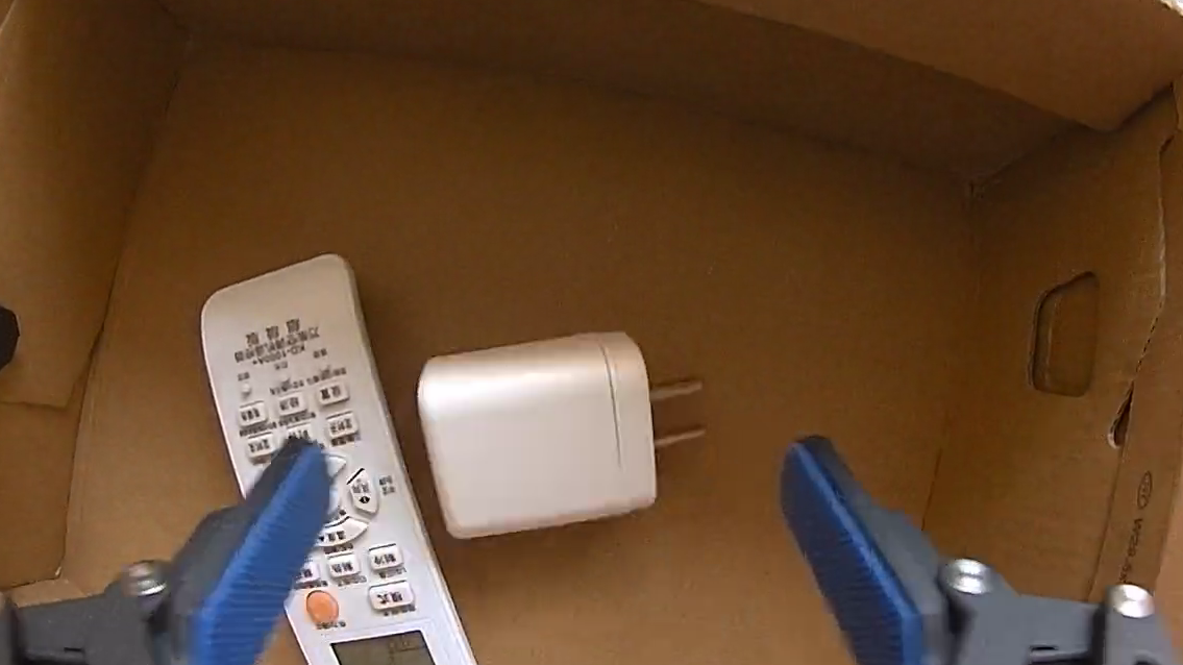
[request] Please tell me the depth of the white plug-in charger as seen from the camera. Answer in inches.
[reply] 6
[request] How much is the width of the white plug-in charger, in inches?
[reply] 2
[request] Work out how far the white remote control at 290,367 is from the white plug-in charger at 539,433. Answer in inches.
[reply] 3
